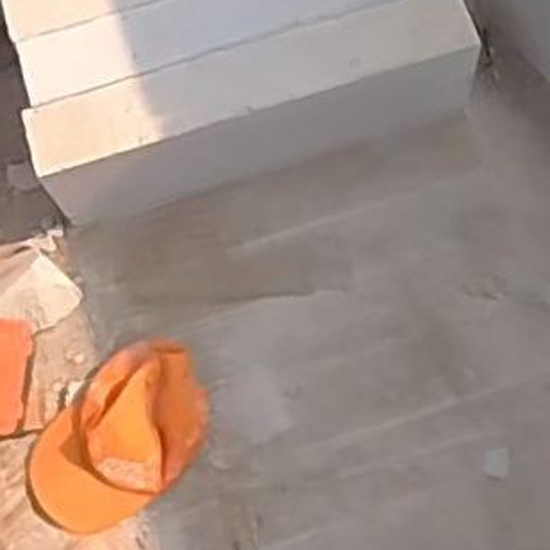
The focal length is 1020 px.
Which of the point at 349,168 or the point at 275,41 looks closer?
the point at 275,41

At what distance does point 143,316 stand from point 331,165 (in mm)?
350

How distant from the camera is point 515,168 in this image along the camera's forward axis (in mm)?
1486

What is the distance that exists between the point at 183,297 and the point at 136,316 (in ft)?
0.234

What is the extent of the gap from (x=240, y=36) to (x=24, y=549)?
2.433 feet

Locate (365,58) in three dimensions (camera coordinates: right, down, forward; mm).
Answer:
(120, -290, 1335)

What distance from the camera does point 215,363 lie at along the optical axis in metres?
1.449

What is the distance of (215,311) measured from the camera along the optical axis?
1468 mm

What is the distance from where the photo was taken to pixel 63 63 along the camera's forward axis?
4.489ft

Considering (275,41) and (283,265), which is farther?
(283,265)

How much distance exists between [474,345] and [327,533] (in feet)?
1.069

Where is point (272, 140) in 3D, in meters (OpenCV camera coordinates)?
(-0.004, -0.198, 1.476)

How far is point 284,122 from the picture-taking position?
4.841 ft

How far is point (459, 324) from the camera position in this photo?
1.444m

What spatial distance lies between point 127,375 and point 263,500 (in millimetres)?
247

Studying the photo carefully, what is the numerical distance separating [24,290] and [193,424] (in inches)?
12.09

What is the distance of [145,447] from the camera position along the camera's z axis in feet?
4.449

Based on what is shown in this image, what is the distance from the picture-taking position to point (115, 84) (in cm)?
134.7

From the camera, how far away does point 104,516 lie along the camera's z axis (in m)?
1.395

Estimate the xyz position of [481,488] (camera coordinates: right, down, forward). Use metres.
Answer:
(0.275, 0.282, 1.375)
